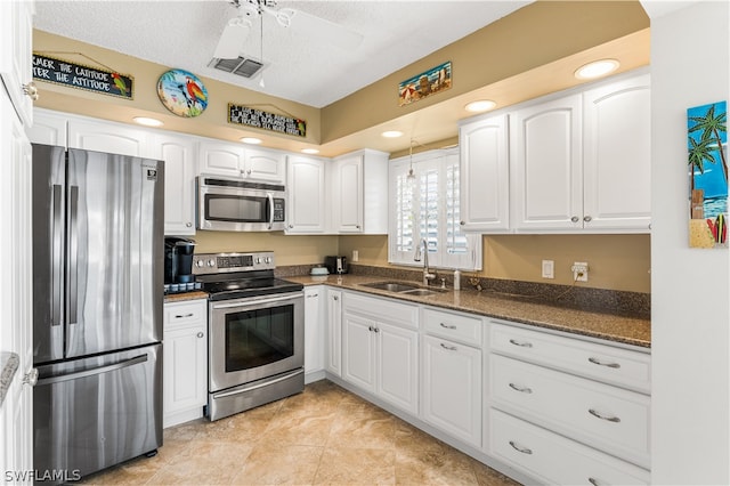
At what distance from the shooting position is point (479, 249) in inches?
114

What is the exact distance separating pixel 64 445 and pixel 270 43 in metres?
2.51

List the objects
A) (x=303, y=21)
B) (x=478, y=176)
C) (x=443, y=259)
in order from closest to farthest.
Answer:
(x=303, y=21), (x=478, y=176), (x=443, y=259)

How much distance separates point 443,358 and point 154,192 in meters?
2.06

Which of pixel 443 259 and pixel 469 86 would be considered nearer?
pixel 469 86

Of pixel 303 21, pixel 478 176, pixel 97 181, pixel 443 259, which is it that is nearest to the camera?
pixel 303 21

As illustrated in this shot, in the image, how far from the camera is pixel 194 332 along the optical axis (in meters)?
2.65

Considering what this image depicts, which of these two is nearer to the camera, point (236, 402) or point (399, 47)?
point (399, 47)

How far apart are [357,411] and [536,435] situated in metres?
1.36

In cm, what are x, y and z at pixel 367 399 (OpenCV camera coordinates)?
(2, 127, 301)

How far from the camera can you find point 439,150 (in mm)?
3182

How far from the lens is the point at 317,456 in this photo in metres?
2.27

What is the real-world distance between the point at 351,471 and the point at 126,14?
9.25 ft

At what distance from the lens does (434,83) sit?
2346 millimetres

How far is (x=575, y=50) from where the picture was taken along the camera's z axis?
1.71 m

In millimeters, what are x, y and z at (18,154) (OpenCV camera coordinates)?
(-1006, -257, 1079)

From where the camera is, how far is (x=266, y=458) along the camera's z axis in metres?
2.25

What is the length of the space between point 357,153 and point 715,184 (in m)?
2.72

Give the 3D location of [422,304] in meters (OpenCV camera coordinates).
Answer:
(0.38, 0.41, 2.47)

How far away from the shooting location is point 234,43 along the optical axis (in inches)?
71.0

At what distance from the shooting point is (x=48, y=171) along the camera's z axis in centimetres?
188

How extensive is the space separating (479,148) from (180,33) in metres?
1.96

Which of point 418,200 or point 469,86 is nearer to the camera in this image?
point 469,86
